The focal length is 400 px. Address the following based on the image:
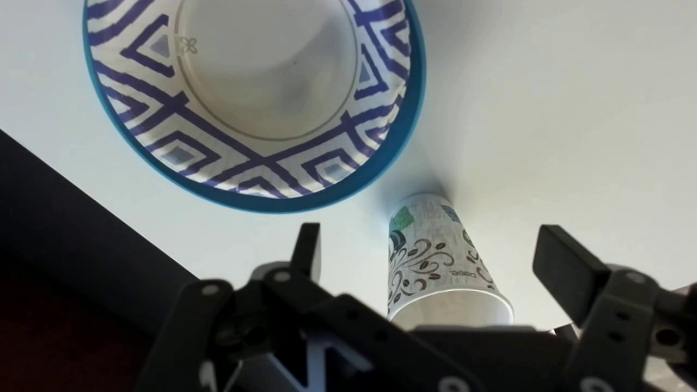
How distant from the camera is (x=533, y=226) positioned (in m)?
0.376

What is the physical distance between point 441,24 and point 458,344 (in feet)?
0.733

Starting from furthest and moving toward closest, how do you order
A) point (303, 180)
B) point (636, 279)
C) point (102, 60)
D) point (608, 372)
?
point (303, 180) > point (102, 60) > point (636, 279) > point (608, 372)

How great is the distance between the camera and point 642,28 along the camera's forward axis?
0.264m

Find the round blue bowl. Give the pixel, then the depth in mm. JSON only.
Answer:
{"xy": [376, 167], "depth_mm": 248}

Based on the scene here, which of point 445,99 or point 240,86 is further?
point 445,99

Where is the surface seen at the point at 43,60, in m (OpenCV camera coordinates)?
(-0.204, -0.091, 0.265)

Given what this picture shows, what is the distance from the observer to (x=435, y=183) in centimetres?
33.9

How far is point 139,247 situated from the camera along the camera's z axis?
716 mm

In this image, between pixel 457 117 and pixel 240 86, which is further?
pixel 457 117

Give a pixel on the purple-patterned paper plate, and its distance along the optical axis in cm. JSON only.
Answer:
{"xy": [256, 98], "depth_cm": 23.8}

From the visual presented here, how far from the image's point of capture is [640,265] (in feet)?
1.377

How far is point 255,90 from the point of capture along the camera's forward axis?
236 millimetres

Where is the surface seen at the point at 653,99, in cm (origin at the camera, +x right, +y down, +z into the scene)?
(22.4, -7.3, 29.7)

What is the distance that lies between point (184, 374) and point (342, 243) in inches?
11.85

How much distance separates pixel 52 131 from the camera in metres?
0.298

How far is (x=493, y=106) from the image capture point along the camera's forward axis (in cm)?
29.6

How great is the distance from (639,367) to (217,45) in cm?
22.7

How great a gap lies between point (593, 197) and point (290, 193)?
0.918 ft
